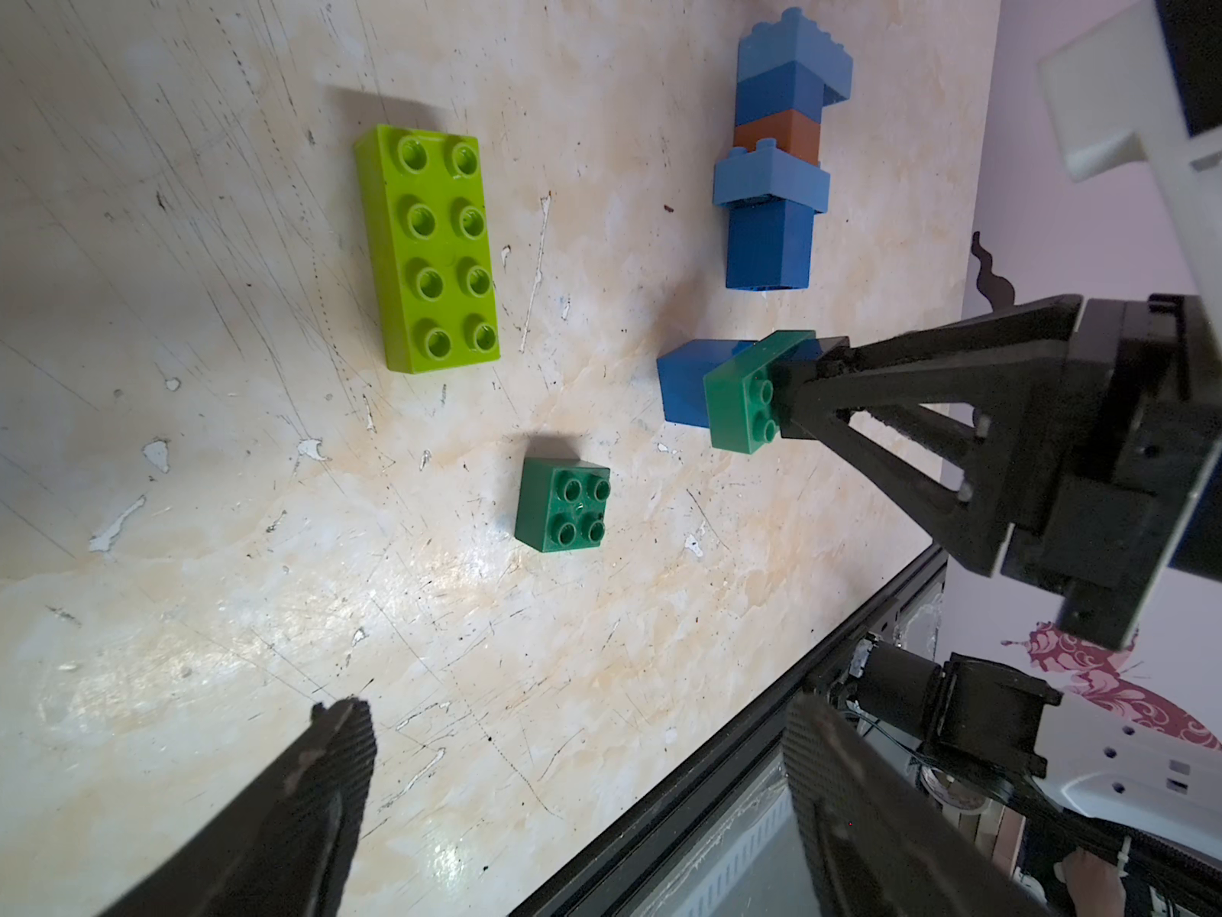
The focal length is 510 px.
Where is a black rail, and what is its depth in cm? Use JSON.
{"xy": [747, 730], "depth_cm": 36.9}
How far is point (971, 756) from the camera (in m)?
0.377
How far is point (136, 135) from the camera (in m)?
0.119
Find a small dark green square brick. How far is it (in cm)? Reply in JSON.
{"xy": [562, 505], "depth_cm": 19.8}
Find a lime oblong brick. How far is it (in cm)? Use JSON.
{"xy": [428, 245], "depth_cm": 14.9}
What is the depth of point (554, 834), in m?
0.250
